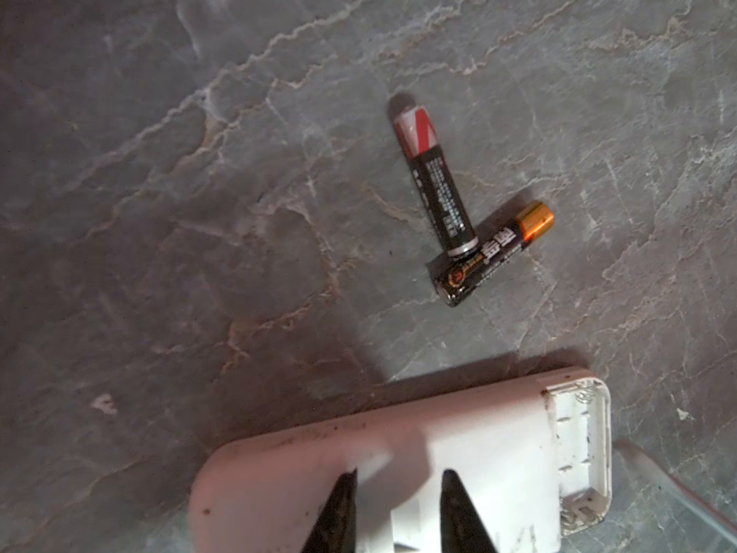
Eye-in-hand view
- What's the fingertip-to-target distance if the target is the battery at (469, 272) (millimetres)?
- About 61 mm.
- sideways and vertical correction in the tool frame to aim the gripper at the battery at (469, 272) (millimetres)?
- 23 mm right and 40 mm up.
